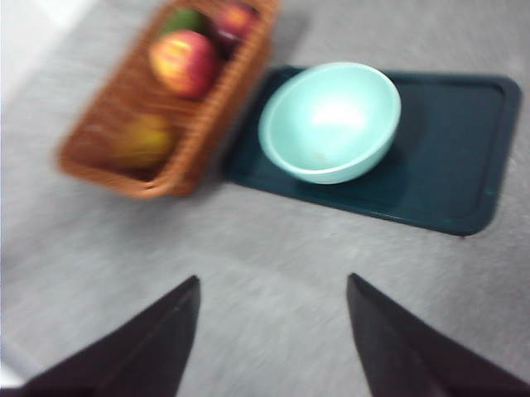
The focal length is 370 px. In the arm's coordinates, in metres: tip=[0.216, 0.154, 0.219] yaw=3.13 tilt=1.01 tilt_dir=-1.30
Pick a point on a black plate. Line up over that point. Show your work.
Black plate: at (436, 179)
Where the gripper would land: (380, 373)
Gap right in the picture ≈ 0.073 m
Gap up in the picture ≈ 0.150 m
Picture right, in the arm's axes = (cos(yaw), sin(yaw)) = (cos(3.13), sin(3.13)) = (-1.000, 0.012)
Picture up, in the arm's axes = (-sin(yaw), cos(yaw)) = (-0.012, -1.000)
Move = gap right × picture right + gap up × picture up = 0.073 × (-1.000, 0.012) + 0.150 × (-0.012, -1.000) = (-0.075, -0.149) m
New position = tip + move = (0.216, 0.154) + (-0.075, -0.149) = (0.141, 0.005) m
Distance to move = √((-0.075)² + (-0.149)²) = 0.167 m
Lined up already (within 0.02 m)? 0.167 ≥ 0.02, so no
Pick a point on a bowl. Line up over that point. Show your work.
Bowl: at (328, 123)
Where the gripper would land: (380, 373)
Gap right in the picture ≈ -0.013 m
Gap up in the picture ≈ 0.238 m
Picture right, in the arm's axes = (cos(yaw), sin(yaw)) = (cos(3.13), sin(3.13)) = (-1.000, 0.012)
Picture up, in the arm's axes = (-sin(yaw), cos(yaw)) = (-0.012, -1.000)
Move = gap right × picture right + gap up × picture up = -0.013 × (-1.000, 0.012) + 0.238 × (-0.012, -1.000) = (0.010, -0.238) m
New position = tip + move = (0.216, 0.154) + (0.010, -0.238) = (0.226, -0.084) m
Distance to move = √(0.010² + (-0.238)²) = 0.238 m
Lined up already (within 0.02 m)? 0.238 ≥ 0.02, so no
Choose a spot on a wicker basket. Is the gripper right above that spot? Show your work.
Wicker basket: at (131, 93)
Where the gripper would land: (380, 373)
Gap right in the picture ≈ -0.259 m
Gap up in the picture ≈ 0.343 m
Picture right, in the arm's axes = (cos(yaw), sin(yaw)) = (cos(3.13), sin(3.13)) = (-1.000, 0.012)
Picture up, in the arm's axes = (-sin(yaw), cos(yaw)) = (-0.012, -1.000)
Move = gap right × picture right + gap up × picture up = -0.259 × (-1.000, 0.012) + 0.343 × (-0.012, -1.000) = (0.255, -0.346) m
New position = tip + move = (0.216, 0.154) + (0.255, -0.346) = (0.471, -0.192) m
Distance to move = √(0.255² + (-0.346)²) = 0.430 m
Lined up (within 0.02 m)? 0.430 ≥ 0.02, so no
